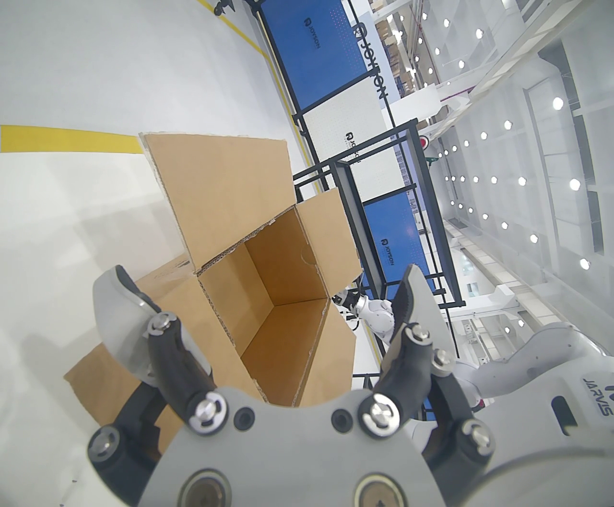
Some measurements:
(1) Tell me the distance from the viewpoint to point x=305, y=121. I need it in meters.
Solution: around 3.062 m
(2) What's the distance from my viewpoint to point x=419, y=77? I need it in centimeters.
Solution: around 426.9 cm
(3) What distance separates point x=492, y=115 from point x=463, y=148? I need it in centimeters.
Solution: around 102.1 cm
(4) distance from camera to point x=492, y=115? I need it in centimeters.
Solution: around 412.2 cm
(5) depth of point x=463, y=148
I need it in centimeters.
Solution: around 511.8 cm
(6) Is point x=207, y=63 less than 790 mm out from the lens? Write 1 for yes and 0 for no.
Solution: 0
